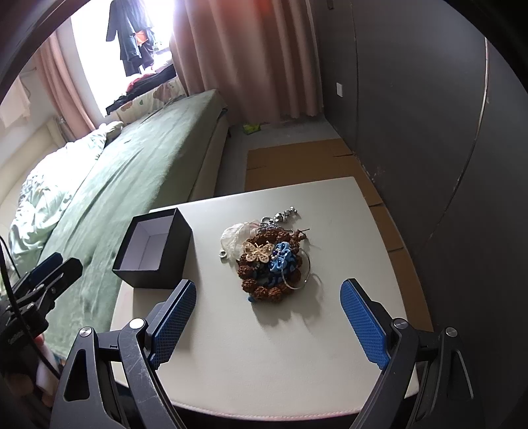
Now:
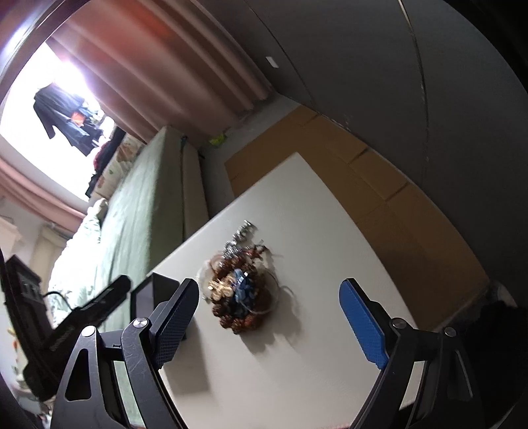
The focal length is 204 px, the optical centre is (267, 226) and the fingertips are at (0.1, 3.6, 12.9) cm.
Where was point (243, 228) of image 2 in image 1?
[288, 212]
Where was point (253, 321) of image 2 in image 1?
[280, 293]
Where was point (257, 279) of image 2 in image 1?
[297, 257]
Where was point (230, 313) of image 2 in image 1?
[255, 279]
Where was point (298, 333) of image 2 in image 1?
[317, 317]
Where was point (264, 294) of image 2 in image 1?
[296, 273]
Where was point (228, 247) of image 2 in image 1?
[266, 221]
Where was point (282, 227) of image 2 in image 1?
[324, 227]
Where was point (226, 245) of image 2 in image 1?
[264, 219]
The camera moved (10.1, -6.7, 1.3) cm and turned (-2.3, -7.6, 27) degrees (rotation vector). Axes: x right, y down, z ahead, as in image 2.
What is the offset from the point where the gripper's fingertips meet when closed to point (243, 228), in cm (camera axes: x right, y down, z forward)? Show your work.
In image 1: (288, 212)
Lens distortion: small
Without the rotation = (288, 212) rotated by (2.3, 7.6, -27) degrees = (304, 189)
Parallax in x = 304 - 243 = 61 px
Pixels from centre = 304 - 267 = 37 px
Depth = (focal length * move right - pixels from centre * move ahead) / parallax = (204 * 10.1 - 37 * 1.3) / 61 = (2060.4 - 48.1) / 61 = 2012.3 / 61 = 33.0 cm
Right of the camera = (x - centre x) * depth / focal length = (243 - 267) * 33.0 / 204 = -3.9 cm
Down from the camera = (y - centre y) * depth / focal length = (228 - 226) * 33.0 / 204 = 0.3 cm
From the fingertips = (right, down, depth) - fingertips = (-3.9, 0.3, 33.0) - (0.1, 3.6, 12.9) = (-4.0, -3.3, 20.1) cm
Would the fingertips close on that exact spot? no
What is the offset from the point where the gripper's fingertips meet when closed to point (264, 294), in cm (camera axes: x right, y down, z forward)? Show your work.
In image 1: (296, 273)
Lens distortion: small
Without the rotation = (296, 273) rotated by (2.3, 7.6, -27) degrees = (340, 241)
Parallax in x = 340 - 264 = 76 px
Pixels from centre = 340 - 267 = 73 px
Depth = (focal length * move right - pixels from centre * move ahead) / parallax = (204 * 10.1 - 73 * 1.3) / 76 = (2060.4 - 94.9) / 76 = 1965.5 / 76 = 25.9 cm
Right of the camera ≈ -0.3 cm
Down from the camera ≈ 8.9 cm
From the fingertips = (right, down, depth) - fingertips = (-0.3, 8.9, 25.9) - (0.1, 3.6, 12.9) = (-0.4, 5.3, 13.0) cm
Would the fingertips close on that exact spot? no
